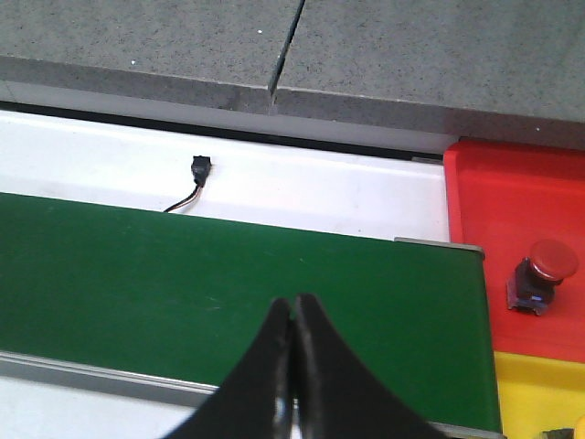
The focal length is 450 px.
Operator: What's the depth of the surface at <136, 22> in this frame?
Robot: 23.7 in
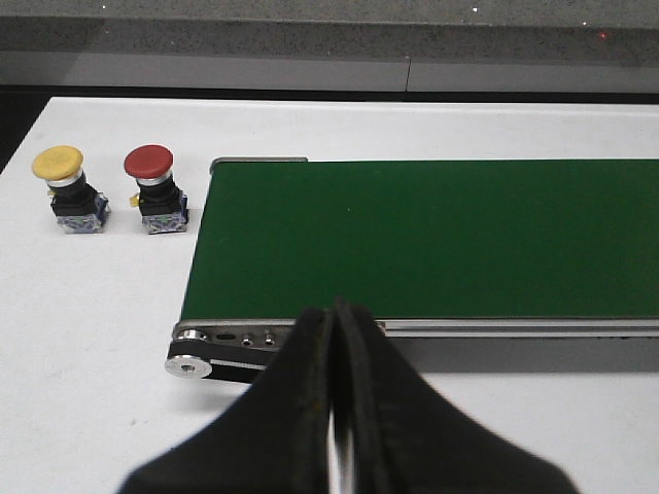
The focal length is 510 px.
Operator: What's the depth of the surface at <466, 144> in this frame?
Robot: 21.3 in
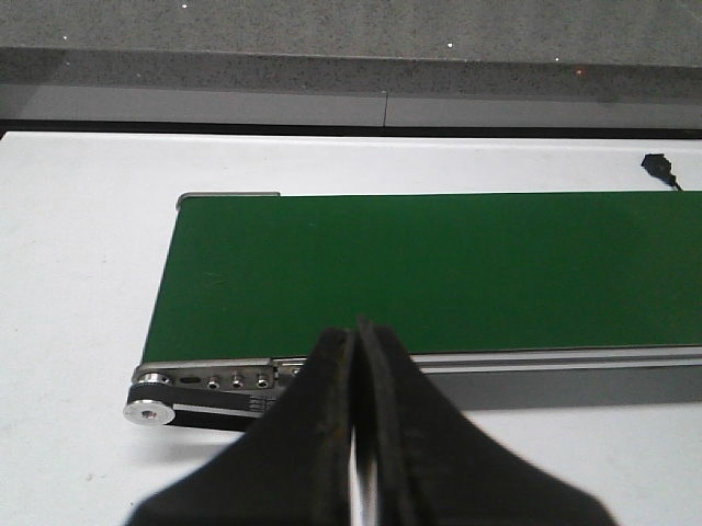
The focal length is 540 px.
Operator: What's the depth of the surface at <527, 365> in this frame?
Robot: 13.6 in
